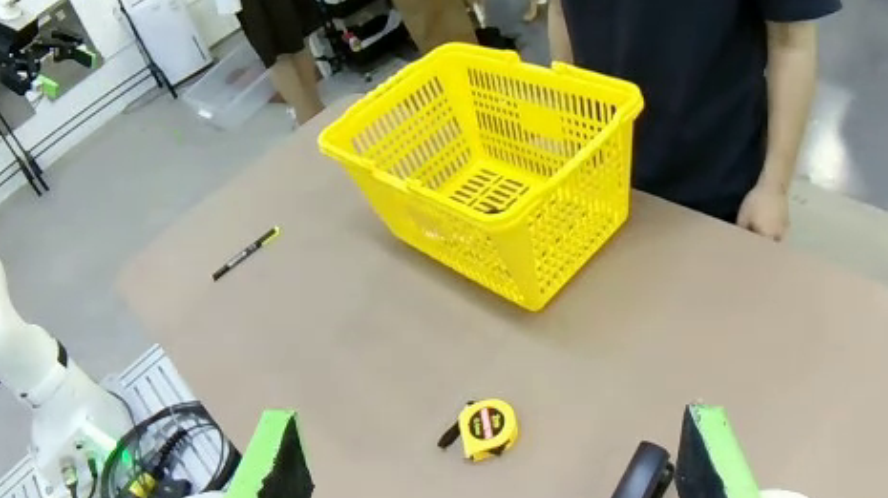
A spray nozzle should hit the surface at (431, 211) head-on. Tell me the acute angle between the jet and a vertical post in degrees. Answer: 81
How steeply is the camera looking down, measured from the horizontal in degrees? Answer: 41
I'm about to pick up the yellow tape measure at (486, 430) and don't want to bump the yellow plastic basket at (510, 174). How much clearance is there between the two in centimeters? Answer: 11
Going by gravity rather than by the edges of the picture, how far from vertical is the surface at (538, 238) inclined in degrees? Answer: 11
